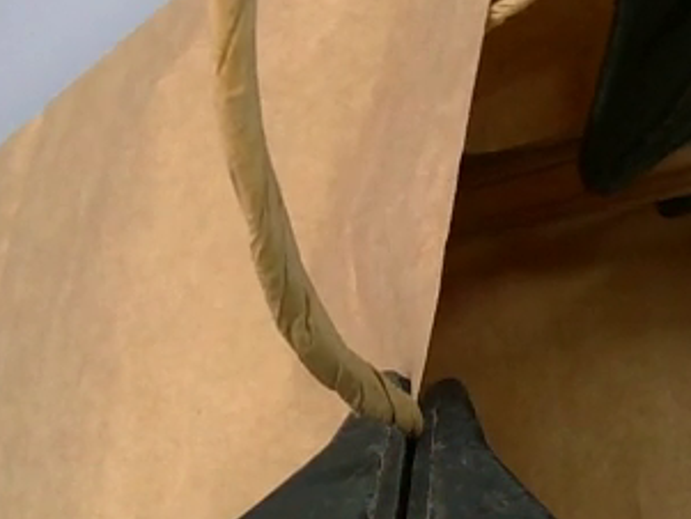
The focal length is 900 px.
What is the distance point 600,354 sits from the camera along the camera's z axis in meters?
0.289

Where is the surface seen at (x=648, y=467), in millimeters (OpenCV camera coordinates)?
(94, 65, 268)

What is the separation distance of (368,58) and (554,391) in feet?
0.498

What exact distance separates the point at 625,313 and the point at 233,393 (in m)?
0.159

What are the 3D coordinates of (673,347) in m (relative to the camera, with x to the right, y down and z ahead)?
(0.107, 0.029, 0.281)

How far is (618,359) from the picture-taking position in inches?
11.26

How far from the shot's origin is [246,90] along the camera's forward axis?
98mm

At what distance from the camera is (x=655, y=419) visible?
10.78 inches

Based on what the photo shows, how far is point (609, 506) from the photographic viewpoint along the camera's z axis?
267mm

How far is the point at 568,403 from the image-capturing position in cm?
28.6

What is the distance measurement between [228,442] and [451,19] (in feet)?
0.296

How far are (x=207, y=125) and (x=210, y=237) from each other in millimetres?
36

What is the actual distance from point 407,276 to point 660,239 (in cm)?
18.0

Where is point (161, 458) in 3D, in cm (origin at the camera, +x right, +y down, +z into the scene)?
(-3.9, 4.2, 19.5)

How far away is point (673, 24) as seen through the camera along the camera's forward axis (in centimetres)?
21.7

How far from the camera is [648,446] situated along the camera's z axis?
27.1 cm

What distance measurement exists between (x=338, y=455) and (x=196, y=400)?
9.2cm

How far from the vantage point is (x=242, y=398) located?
0.179m
